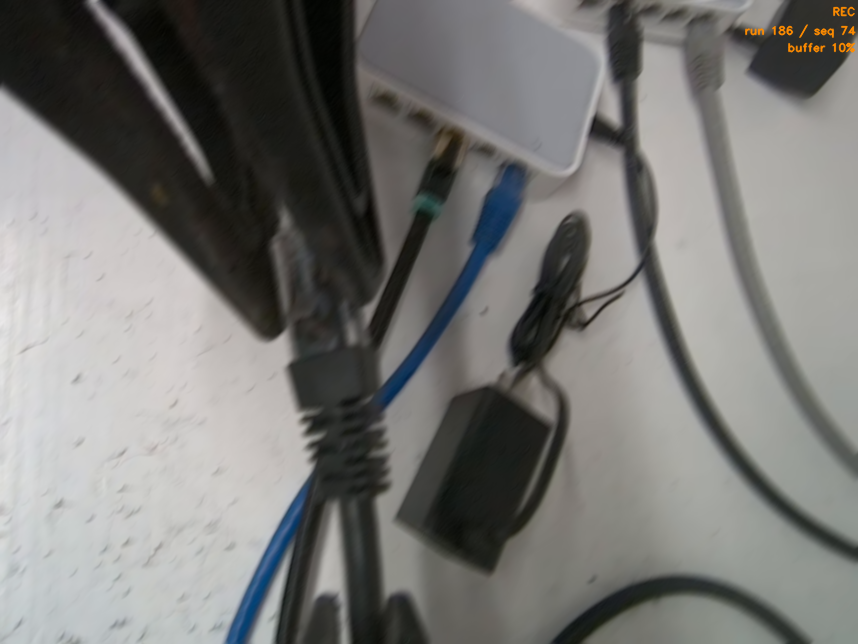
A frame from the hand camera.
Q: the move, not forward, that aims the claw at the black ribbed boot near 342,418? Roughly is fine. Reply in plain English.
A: Needs 2 mm to the left and 39 mm up to point at the black ribbed boot near 342,418.
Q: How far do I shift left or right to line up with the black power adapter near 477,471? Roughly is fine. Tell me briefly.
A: 37 mm to the right, approximately.
